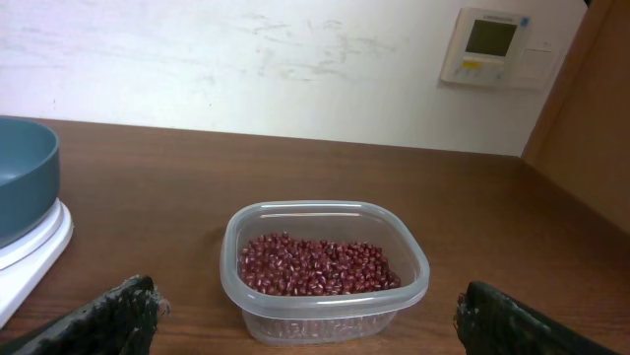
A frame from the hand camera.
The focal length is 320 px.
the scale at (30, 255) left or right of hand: Left.
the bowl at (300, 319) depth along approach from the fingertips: 8.2 cm.
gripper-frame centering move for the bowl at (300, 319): 0.8 cm to the left / 10.3 cm down.
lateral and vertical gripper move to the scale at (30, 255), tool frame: 24.3 cm to the left / 10.3 cm down.
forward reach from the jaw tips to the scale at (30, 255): 14.5 cm.
